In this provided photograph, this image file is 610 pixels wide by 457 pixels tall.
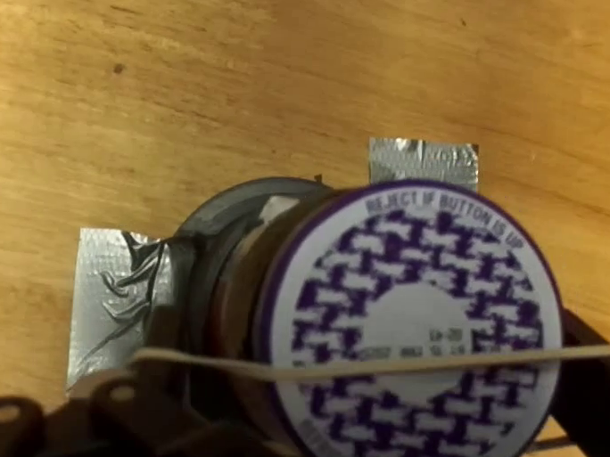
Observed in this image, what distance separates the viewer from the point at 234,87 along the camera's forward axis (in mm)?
267

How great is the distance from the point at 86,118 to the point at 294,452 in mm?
173

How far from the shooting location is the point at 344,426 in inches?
5.05

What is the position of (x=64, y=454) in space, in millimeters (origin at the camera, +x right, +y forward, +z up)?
(-40, 104, -37)

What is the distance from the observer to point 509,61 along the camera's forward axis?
299 mm

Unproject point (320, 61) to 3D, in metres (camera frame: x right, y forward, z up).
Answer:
(0.006, 0.277, 0.070)

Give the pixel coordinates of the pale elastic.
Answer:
(358, 369)

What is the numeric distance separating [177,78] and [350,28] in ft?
0.25

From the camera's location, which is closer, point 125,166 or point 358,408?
point 358,408

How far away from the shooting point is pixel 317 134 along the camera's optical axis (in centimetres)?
27.5

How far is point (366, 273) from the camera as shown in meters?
0.13

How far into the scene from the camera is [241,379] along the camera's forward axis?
13.6 centimetres

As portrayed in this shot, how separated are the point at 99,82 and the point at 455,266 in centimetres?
17.5

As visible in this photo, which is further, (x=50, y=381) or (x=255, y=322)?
(x=50, y=381)

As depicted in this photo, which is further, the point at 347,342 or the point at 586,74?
the point at 586,74

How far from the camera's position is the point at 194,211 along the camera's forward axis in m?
0.26

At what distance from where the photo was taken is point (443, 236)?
0.14m

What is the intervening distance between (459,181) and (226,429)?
21.4cm
